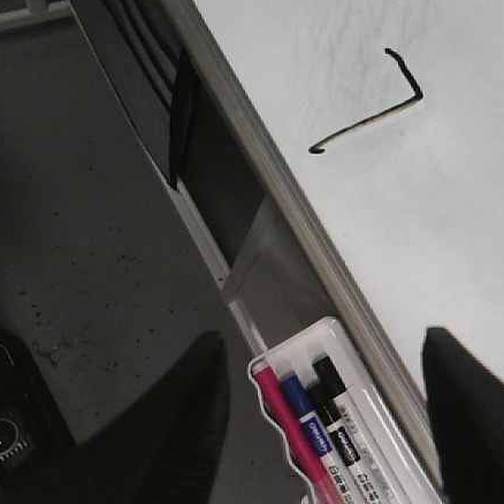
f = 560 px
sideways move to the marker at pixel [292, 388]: 2.7 centimeters to the left.
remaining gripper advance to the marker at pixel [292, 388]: 27.0 centimeters.
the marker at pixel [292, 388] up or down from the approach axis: Down.
